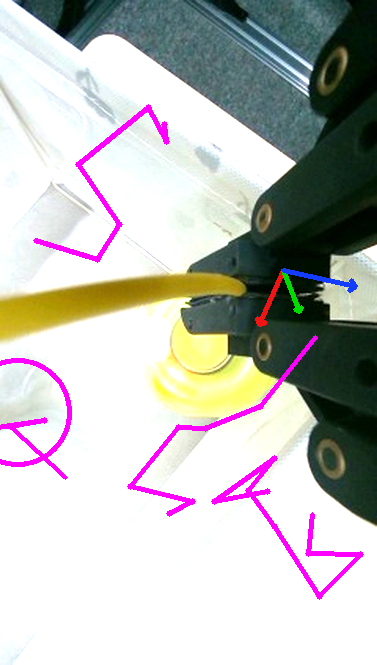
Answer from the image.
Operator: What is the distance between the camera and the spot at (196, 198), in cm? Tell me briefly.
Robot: The spot at (196, 198) sits about 17.1 cm away.
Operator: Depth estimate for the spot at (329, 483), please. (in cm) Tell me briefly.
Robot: Depth: 5.7 cm.
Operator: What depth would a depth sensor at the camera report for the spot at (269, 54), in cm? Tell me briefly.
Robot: Around 104.0 cm.
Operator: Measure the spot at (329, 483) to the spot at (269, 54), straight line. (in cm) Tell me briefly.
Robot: Straight line: 134.1 cm.
